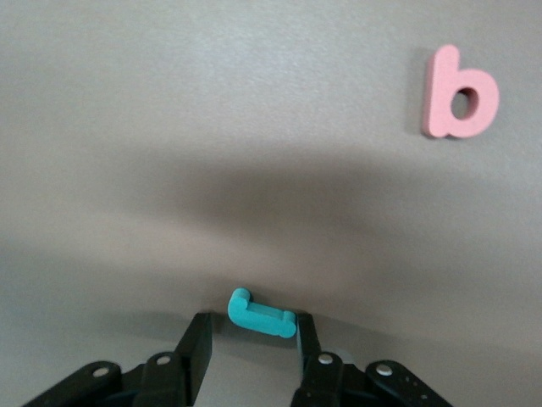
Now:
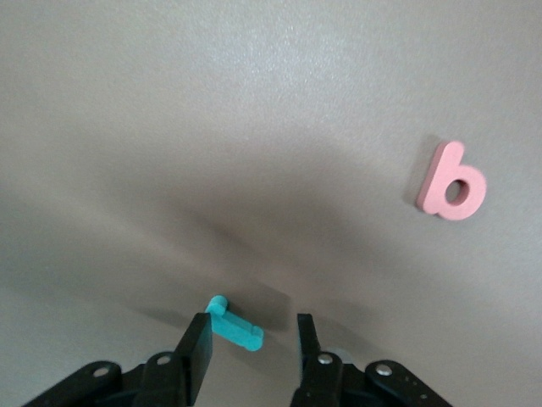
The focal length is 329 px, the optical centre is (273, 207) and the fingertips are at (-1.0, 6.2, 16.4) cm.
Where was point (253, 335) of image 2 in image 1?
[285, 321]
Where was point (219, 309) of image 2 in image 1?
[241, 301]
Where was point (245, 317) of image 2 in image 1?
[273, 305]
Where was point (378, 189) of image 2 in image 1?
[375, 127]
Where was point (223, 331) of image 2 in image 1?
[250, 322]
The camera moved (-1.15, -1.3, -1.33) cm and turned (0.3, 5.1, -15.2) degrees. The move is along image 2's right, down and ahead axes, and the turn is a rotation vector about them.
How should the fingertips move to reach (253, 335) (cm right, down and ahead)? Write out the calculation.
In image 1: (285, 321)
Lens distortion: small
With the camera's turn undone = (285, 321) rotated by (-0.3, -5.1, 15.2) degrees = (225, 319)
Parallax in x = 225 - 253 = -28 px
Pixels from centre = 225 - 273 = -48 px
Depth = (focal length * move right - pixels from centre * move ahead) / parallax = (329 * (-1.15) - (-48) * (-1.33)) / (-28) = (-378.35 - 63.84) / (-28) = -442.19 / (-28) = 15.8 cm
Right of the camera = (x - centre x) * depth / focal length = (253 - 273) * 15.8 / 329 = -1.0 cm
Down from the camera = (y - centre y) * depth / focal length = (335 - 207) * 15.8 / 329 = 6.1 cm
Offset = (right, down, depth) - fingertips = (-1.0, 6.1, 15.8) - (-1.0, 6.2, 16.4) = (0.0, -0.1, -0.6) cm
Would the fingertips close on that exact spot? yes
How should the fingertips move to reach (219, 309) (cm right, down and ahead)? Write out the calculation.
In image 1: (241, 301)
Lens distortion: small
With the camera's turn undone = (241, 301) rotated by (-0.3, -5.1, 15.2) degrees = (187, 289)
Parallax in x = 187 - 219 = -32 px
Pixels from centre = 187 - 273 = -86 px
Depth = (focal length * move right - pixels from centre * move ahead) / parallax = (329 * (-1.15) - (-86) * (-1.33)) / (-32) = (-378.35 - 114.38) / (-32) = -492.73 / (-32) = 15.4 cm
Right of the camera = (x - centre x) * depth / focal length = (219 - 273) * 15.4 / 329 = -2.5 cm
Down from the camera = (y - centre y) * depth / focal length = (309 - 207) * 15.4 / 329 = 4.8 cm
Offset = (right, down, depth) - fingertips = (-2.5, 4.8, 15.4) - (-1.0, 6.2, 16.4) = (-1.5, -1.4, -1.0) cm
Would the fingertips close on that exact spot? maybe
